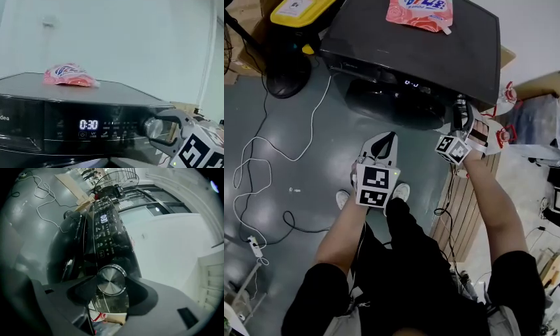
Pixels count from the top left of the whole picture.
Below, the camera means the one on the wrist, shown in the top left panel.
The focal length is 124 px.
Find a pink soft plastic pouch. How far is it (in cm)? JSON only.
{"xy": [70, 75], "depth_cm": 45.9}
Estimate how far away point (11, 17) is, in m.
0.711
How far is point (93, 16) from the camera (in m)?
0.887
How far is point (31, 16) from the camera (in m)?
0.757
